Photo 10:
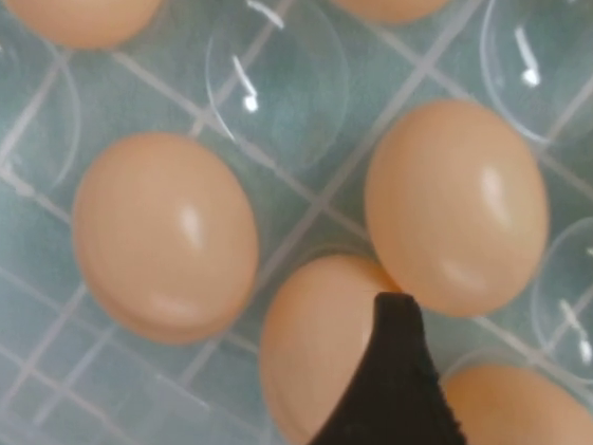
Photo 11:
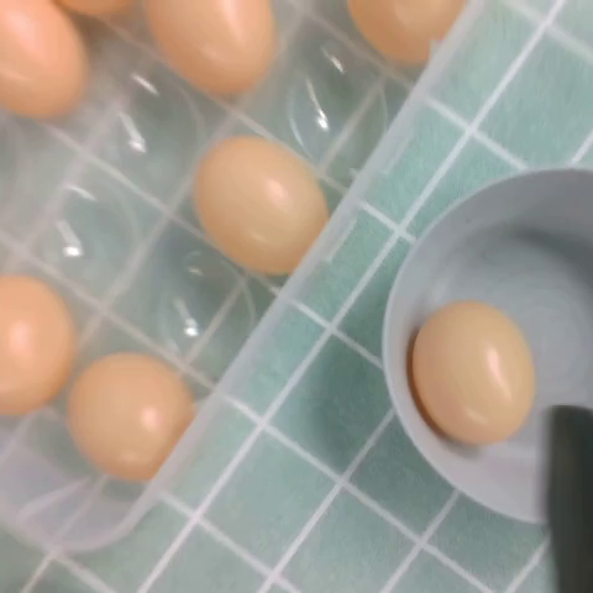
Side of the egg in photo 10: left.
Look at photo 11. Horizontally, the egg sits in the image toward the right.
